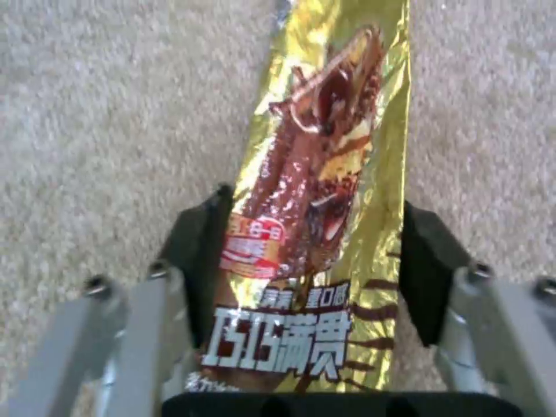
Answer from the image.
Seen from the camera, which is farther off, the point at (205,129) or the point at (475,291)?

My answer is the point at (205,129).

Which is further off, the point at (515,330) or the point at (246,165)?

The more distant is the point at (246,165).

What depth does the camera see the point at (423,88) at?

Roughly 0.147 m.

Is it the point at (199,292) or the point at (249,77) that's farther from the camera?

The point at (249,77) is the farther one.

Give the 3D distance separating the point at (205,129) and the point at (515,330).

Close to 0.126 m.

